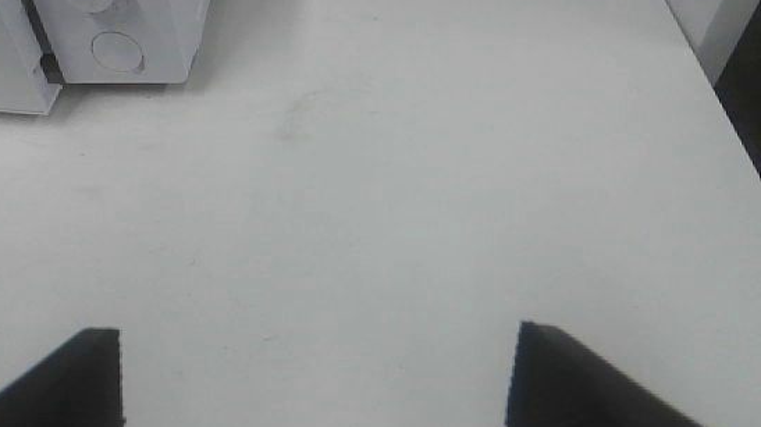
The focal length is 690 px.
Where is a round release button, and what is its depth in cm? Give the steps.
Position in the image: (116, 52)
Opposite edges: (92, 52), (142, 52)
Size in the image = 142 - 92 = 50 px
Actual size: about 3.7 cm
Depth = focal length * actual size / size in the image = 690 * 3.7 / 50 = 51.1 cm
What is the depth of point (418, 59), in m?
0.56
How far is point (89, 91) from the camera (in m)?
0.55
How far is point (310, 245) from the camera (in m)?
0.44
